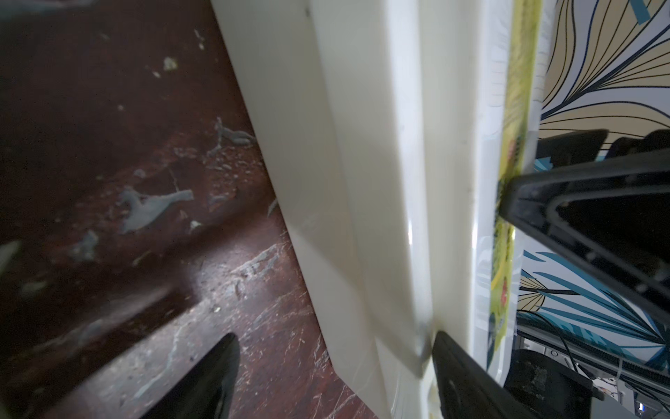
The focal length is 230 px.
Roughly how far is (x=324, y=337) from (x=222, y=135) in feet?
0.476

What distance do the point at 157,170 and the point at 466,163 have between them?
0.108 metres

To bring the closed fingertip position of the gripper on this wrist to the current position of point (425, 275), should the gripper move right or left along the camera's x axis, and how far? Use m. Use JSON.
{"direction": "right", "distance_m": 0.032}

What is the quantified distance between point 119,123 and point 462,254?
12.4 cm

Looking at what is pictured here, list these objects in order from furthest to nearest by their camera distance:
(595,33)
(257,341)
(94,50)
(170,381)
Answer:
1. (595,33)
2. (257,341)
3. (170,381)
4. (94,50)

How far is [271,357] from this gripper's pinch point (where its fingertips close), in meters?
0.071

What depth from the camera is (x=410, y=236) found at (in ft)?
0.233

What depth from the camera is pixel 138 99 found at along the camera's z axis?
84mm

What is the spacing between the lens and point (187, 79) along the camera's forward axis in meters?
0.094

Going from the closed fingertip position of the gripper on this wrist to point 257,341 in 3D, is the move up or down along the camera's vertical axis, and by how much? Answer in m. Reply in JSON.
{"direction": "down", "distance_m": 0.021}

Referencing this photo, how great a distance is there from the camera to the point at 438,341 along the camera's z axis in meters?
0.089

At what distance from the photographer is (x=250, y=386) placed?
5.35 inches

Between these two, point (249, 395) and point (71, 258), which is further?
point (249, 395)

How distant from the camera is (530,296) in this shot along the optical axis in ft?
1.827

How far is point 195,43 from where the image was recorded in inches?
3.68

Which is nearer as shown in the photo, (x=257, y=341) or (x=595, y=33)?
(x=257, y=341)

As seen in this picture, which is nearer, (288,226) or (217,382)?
(217,382)

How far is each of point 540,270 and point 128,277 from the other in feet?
2.264

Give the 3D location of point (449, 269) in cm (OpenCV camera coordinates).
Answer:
(3.9, 1.9, 8.0)

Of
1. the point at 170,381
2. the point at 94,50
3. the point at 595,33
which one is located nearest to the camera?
the point at 94,50

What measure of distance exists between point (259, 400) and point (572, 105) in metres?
0.539

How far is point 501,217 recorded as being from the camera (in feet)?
0.273

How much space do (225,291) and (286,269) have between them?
0.115 feet

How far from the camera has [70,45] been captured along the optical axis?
72 millimetres

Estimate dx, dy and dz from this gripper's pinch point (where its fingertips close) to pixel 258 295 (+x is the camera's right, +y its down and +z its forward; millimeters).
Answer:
(-42, -5, 35)

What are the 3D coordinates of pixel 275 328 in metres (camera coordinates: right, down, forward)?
(-0.036, 0.068, 0.142)

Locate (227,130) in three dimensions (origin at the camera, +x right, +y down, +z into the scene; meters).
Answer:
(-0.048, -0.033, 0.107)
